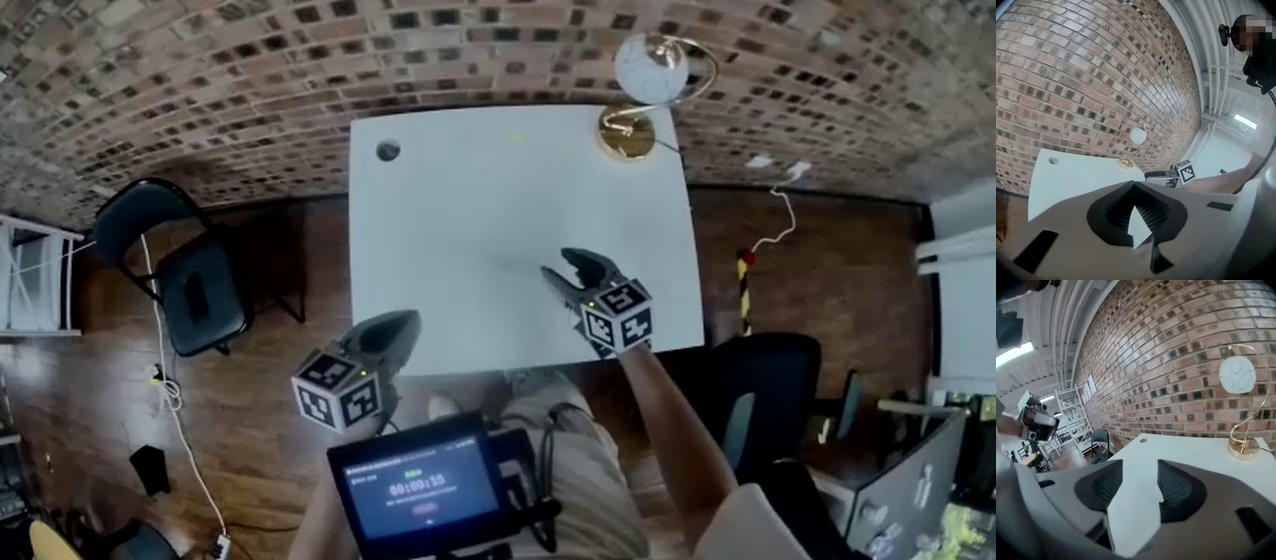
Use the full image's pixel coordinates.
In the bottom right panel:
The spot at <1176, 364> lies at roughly 36.0 centimeters from the camera.
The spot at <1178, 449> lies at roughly 38.3 centimeters from the camera.
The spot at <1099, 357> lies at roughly 81.8 centimeters from the camera.
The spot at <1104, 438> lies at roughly 114.4 centimeters from the camera.
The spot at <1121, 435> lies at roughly 111.1 centimeters from the camera.
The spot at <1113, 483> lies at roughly 8.7 centimeters from the camera.
